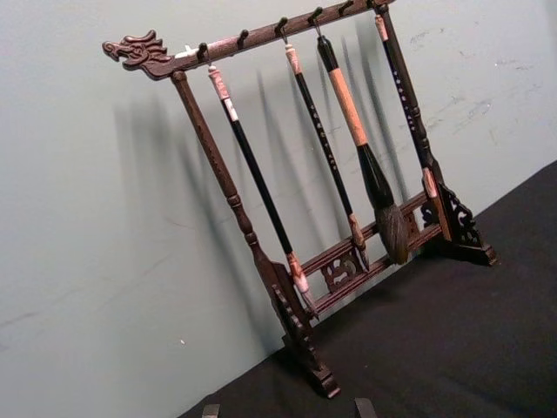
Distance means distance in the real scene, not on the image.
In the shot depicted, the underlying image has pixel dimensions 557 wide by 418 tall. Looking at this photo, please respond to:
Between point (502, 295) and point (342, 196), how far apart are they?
0.690 ft

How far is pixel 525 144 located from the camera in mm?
603

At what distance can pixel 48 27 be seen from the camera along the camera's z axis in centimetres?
35.1

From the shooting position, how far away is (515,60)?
0.580 meters

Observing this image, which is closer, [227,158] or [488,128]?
[227,158]

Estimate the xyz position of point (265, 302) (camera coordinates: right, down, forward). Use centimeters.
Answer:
(-1.8, 12.7, 44.0)

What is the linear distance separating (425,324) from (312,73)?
1.083ft

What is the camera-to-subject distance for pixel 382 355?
1.208ft

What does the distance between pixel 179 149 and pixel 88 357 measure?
0.845 feet

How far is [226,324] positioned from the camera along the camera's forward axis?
429mm

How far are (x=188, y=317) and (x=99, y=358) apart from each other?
106 millimetres

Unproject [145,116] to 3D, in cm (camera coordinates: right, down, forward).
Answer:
(-15.1, -9.8, 38.4)

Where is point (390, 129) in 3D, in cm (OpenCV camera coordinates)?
(15.8, -10.7, 49.1)

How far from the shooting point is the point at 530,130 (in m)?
0.604

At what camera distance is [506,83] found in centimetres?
57.3

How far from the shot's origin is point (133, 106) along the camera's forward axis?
1.248 ft

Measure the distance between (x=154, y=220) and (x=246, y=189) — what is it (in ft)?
0.370

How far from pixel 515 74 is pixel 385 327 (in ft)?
1.626

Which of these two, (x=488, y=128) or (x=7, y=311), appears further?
(x=488, y=128)

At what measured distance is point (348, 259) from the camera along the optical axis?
384 millimetres
